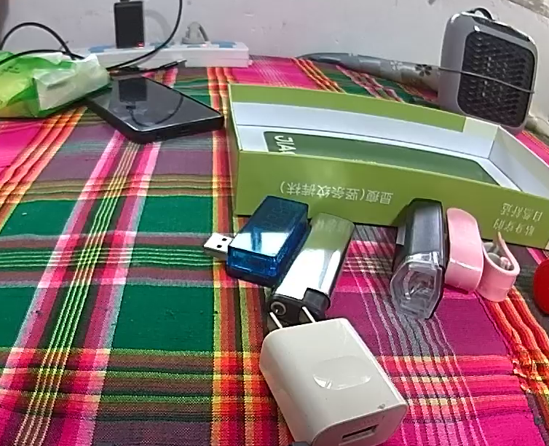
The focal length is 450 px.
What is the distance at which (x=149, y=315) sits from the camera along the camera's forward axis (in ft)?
0.532

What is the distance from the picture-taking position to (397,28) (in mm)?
673

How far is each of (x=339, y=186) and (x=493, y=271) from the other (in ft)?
0.278

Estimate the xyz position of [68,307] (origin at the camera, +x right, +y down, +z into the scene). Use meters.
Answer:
(-0.081, 0.031, 0.160)

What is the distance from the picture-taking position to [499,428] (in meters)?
0.135

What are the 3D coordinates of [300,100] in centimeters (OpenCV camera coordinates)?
(2.2, -9.7, 34.3)

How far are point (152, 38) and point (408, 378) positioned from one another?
65.2cm

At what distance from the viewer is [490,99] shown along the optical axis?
45.0 cm

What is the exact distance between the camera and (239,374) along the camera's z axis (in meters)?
0.143

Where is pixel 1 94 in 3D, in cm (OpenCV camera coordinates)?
(-23.1, -13.0, 33.7)

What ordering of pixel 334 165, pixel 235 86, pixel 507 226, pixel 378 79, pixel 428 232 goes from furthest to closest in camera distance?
1. pixel 378 79
2. pixel 235 86
3. pixel 507 226
4. pixel 334 165
5. pixel 428 232

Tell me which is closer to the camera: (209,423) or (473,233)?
(209,423)

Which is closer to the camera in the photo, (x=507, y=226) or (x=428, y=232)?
(x=428, y=232)

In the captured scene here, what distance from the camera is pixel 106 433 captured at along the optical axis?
4.55 inches

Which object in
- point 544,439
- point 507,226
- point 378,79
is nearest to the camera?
point 544,439

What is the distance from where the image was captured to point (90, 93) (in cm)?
38.0

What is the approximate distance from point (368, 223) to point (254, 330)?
0.103 meters

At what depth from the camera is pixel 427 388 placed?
147 millimetres

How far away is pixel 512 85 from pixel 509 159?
0.489 ft

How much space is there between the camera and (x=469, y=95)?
1.474 feet

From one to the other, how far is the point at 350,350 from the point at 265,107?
24.7 centimetres

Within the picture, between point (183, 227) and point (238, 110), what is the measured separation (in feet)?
0.506

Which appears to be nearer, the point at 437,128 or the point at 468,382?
the point at 468,382
